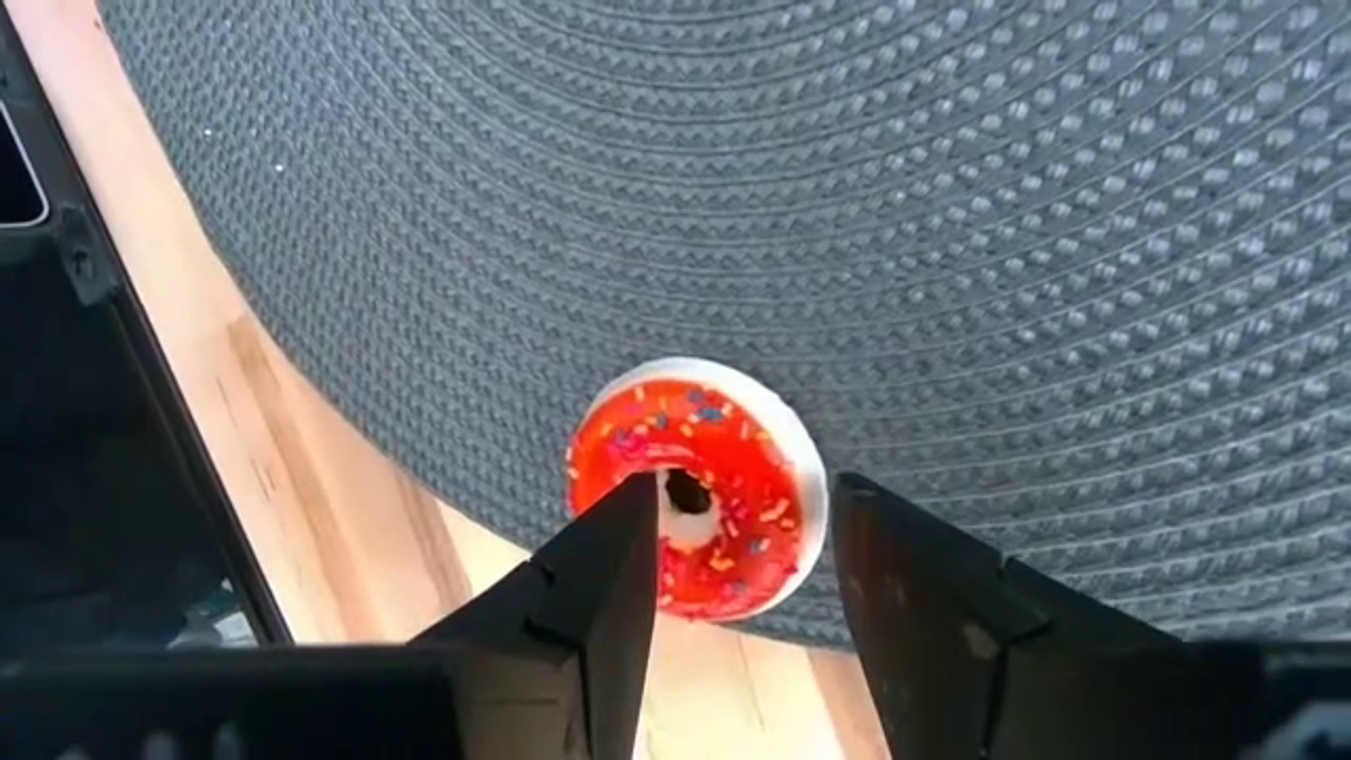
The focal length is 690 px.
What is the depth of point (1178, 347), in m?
0.094
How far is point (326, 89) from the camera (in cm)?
15.7
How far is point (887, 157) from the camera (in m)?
0.105
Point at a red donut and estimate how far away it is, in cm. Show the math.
Location: (727, 457)
Edges: (607, 387), (799, 583)
Apparent size = sqrt((799 - 607)^2 + (583 - 387)^2) = 274 px
Real size: about 4.6 cm
Depth = focal length * real size / apparent size = 690 * 4.6 / 274 = 11.6 cm
